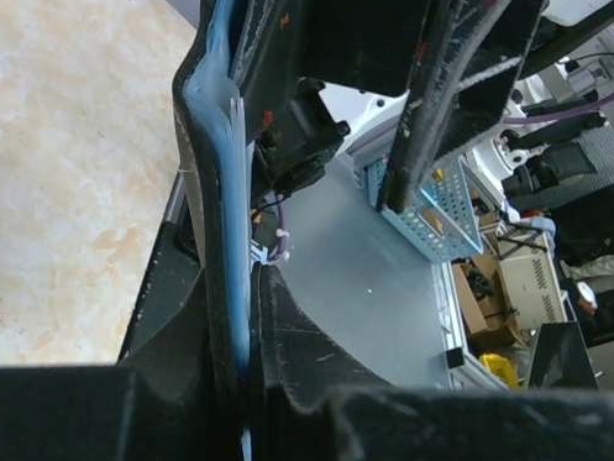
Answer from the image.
In the depth comparison of pixel (273, 21) and pixel (378, 157), the closer one is pixel (273, 21).
Seen from the camera, pixel (540, 244) lies further off than pixel (484, 386) by about 87.7 inches.
Of pixel (593, 235) and pixel (379, 273), the more remote from the camera is pixel (593, 235).
The real-world distance between pixel (593, 235) and pixel (379, 273) is approximately 152.4 inches.
